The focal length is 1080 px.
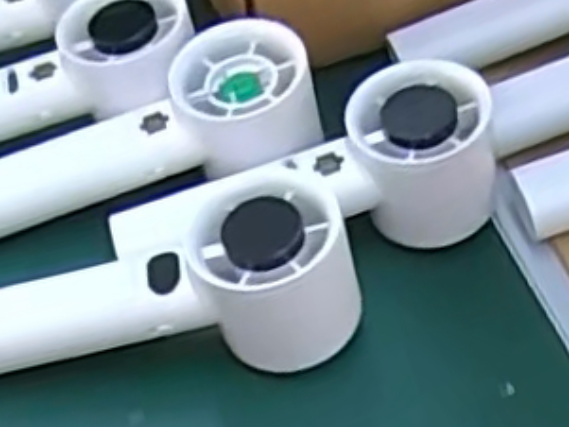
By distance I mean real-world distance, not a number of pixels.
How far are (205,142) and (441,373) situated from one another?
0.445 ft

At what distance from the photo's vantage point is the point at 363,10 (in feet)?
1.66

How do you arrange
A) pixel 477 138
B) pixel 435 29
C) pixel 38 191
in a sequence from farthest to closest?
1. pixel 435 29
2. pixel 38 191
3. pixel 477 138

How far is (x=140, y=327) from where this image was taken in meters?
0.39

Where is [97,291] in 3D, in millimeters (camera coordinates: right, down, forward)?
(-69, 29, 397)

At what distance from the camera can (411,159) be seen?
41.6cm

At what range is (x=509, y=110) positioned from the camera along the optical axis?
1.552 feet

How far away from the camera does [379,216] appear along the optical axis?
1.434 ft

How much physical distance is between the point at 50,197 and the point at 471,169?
0.18 m

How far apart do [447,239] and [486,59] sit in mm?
108

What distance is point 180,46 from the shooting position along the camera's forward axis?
0.46 meters

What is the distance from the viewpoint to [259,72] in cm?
45.3

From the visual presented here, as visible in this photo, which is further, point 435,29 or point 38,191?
point 435,29

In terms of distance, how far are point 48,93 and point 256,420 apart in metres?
0.17

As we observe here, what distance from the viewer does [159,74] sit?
45.8 cm

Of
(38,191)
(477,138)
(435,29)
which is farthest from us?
(435,29)

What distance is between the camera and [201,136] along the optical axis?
443 millimetres

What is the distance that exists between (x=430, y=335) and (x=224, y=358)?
0.283ft

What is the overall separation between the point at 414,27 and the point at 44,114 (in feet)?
0.58

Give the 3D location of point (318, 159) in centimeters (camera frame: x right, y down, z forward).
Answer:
(1.4, -2.1, 43.4)

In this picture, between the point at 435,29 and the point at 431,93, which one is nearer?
the point at 431,93

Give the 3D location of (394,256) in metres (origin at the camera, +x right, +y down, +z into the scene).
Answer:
(0.046, 0.018, 0.450)
